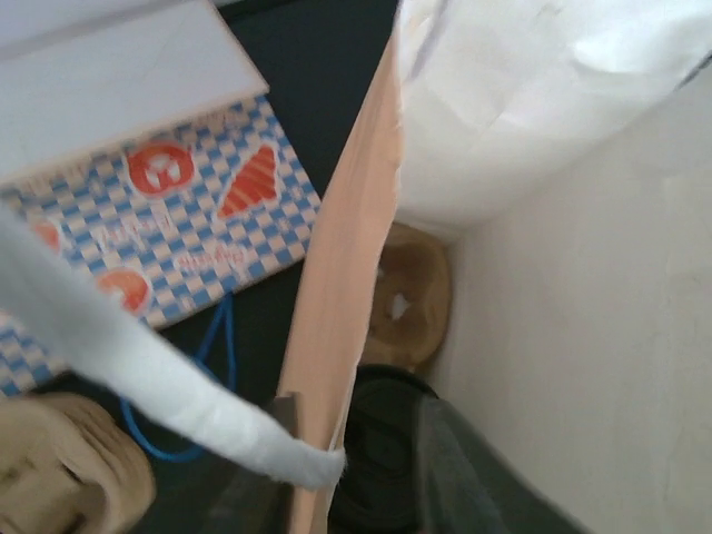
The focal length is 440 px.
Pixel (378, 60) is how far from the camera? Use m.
0.42

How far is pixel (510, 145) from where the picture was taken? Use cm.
21

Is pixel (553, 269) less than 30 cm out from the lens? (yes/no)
yes

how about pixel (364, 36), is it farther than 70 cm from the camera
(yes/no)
no

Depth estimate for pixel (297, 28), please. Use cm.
42

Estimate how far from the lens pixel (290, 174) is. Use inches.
15

